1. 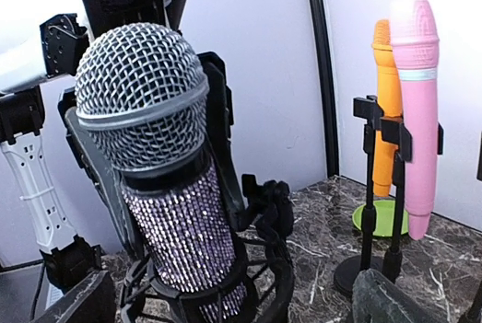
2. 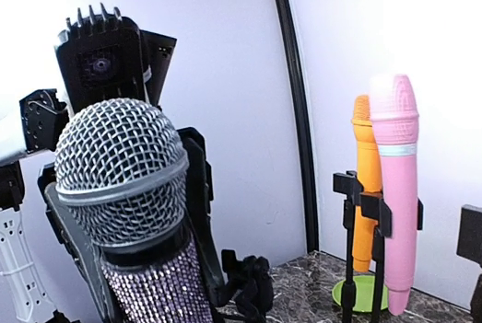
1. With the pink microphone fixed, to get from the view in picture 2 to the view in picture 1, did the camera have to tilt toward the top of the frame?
no
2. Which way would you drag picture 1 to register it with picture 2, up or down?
down
